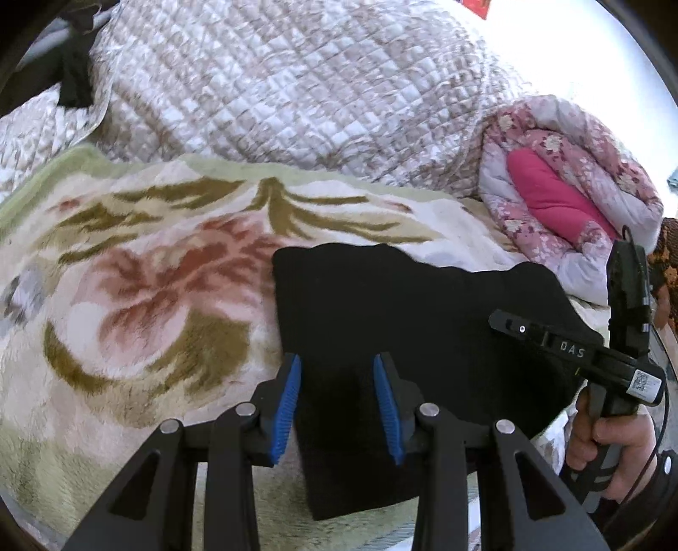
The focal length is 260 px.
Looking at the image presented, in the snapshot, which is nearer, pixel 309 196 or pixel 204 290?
pixel 204 290

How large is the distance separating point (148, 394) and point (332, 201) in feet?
1.023

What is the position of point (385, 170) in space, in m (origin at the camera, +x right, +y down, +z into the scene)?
(0.104, -0.249, 0.488)

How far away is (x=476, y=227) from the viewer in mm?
389

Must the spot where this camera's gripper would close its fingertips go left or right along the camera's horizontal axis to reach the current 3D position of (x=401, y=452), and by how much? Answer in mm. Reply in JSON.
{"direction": "right", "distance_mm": 20}

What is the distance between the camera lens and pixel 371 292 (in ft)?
0.652

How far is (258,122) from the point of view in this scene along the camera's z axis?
1.187 feet

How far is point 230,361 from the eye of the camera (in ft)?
0.478

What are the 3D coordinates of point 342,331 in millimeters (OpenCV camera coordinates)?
(4, 26, 167)

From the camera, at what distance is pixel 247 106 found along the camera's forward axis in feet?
1.124

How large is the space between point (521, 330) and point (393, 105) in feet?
1.457

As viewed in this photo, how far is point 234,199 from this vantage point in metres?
0.298

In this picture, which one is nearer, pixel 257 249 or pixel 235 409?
pixel 235 409

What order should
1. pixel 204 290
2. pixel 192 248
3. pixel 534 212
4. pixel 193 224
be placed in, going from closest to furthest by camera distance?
1. pixel 204 290
2. pixel 192 248
3. pixel 193 224
4. pixel 534 212

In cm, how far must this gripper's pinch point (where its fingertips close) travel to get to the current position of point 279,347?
4.9

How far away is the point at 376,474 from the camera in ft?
0.362

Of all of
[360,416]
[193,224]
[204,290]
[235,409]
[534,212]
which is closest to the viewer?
[235,409]

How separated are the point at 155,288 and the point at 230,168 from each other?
0.257 metres

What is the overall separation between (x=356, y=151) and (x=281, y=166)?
0.150 meters

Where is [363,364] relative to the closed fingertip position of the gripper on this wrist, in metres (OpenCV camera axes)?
(0.017, 0.010, 0.023)

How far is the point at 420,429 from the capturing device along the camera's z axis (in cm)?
7.2

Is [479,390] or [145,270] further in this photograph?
[145,270]

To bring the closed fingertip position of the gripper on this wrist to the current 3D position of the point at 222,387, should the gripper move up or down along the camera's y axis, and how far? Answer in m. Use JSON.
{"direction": "down", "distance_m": 0.021}

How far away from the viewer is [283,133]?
38.7 centimetres

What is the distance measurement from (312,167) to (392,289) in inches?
13.21

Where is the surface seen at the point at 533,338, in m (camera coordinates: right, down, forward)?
(0.147, 0.035, 0.149)

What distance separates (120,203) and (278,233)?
0.191m
